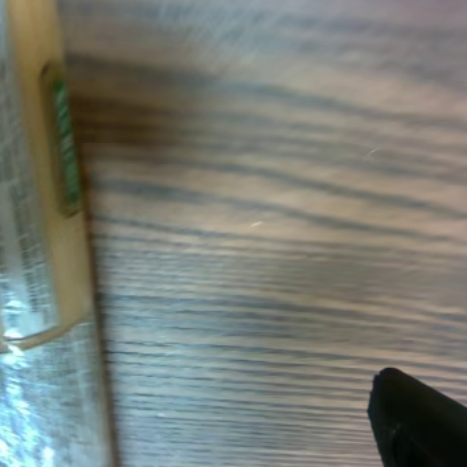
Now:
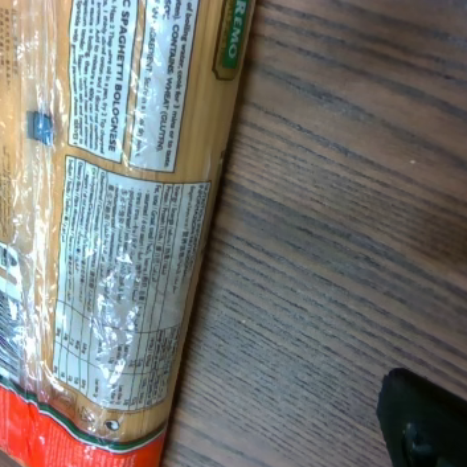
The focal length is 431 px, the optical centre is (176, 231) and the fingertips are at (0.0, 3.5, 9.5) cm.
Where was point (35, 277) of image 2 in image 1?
out of view
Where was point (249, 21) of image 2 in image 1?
[75, 150]
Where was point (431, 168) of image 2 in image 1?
[273, 224]
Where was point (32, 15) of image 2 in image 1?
out of view
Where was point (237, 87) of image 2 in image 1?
[82, 212]
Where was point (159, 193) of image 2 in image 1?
[49, 352]
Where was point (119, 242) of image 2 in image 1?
[20, 420]
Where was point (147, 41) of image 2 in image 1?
out of view
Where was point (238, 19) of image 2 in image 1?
[69, 153]
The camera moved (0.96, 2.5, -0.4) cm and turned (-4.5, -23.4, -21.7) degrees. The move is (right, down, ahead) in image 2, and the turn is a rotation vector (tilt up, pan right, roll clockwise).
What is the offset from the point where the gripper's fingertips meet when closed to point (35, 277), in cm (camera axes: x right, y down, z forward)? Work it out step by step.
Match in image 1: out of view, so can't triangulate
Depth by eye ≈ 14.0 cm
Right of the camera = (x − centre x) × depth / focal length = (35 − 176) × 14.0 / 431 = -4.6 cm
Down from the camera = (y − centre y) × depth / focal length = (277 − 231) × 14.0 / 431 = 1.5 cm
Offset = (right, down, depth) − fingertips = (-4.6, 1.5, 14.0) − (0.0, 3.5, 9.5) = (-4.6, -2.0, 4.5) cm
Is that point where the fingertips would close? no
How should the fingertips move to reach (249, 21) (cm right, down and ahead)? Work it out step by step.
Match in image 1: (75, 150)
Lens distortion: small
Without the rotation = (75, 150) rotated by (4.5, 23.4, 21.7) degrees = (294, 116)
Disparity in y = 116 − 21 = 95 px
Pixels from centre = 116 − 231 = -115 px
Depth = (focal length × move down − pixels from centre × move ahead) / disparity = (431 × 2.5 − (-115) × (-0.4)) / 95 = (1077.5 − 46) / 95 = 1031.5 / 95 = 10.9 cm
Right of the camera = (x − centre x) × depth / focal length = (249 − 176) × 10.9 / 431 = 1.8 cm
Down from the camera = (y − centre y) × depth / focal length = (21 − 231) × 10.9 / 431 = -5.3 cm
Offset = (right, down, depth) − fingertips = (1.8, -5.3, 10.9) − (0.0, 3.5, 9.5) = (1.8, -8.8, 1.4) cm
Is that point where the fingertips would close? no
